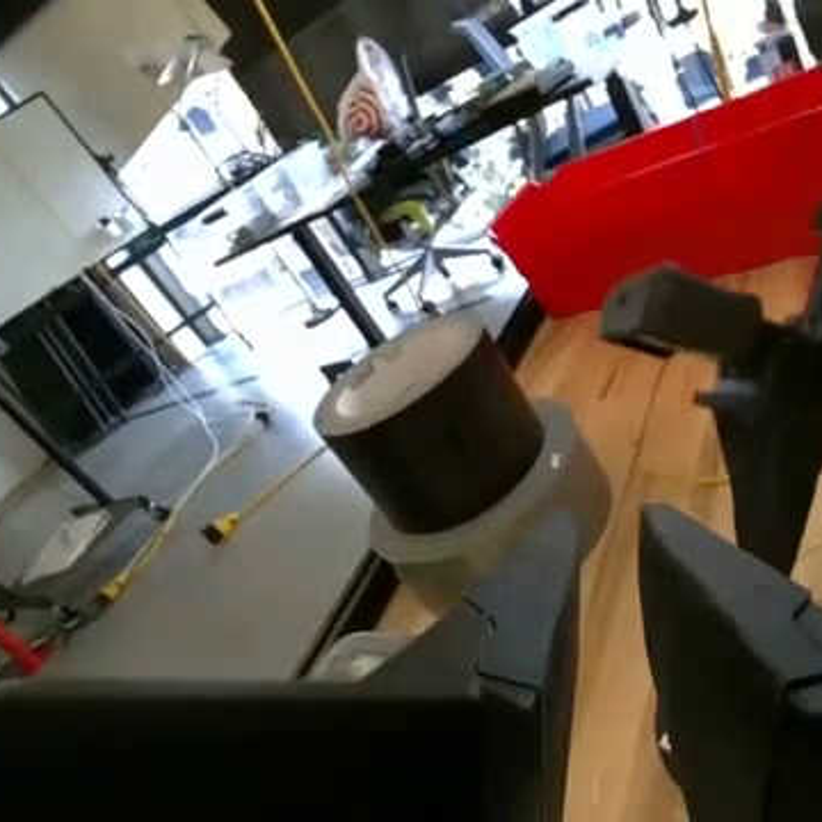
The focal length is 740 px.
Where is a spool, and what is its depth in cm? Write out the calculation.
Pixel: (428, 423)
Opposite edges: (358, 481), (511, 372)
Apparent span = sqrt((511 - 358)^2 + (481 - 372)^2) = 188 px
Actual span ≈ 9.9 cm
Depth = focal length * actual span / apparent span = 740 * 9.9 / 188 = 39.0 cm
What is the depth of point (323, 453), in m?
2.925
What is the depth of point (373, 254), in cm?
383.7
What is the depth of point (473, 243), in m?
3.768
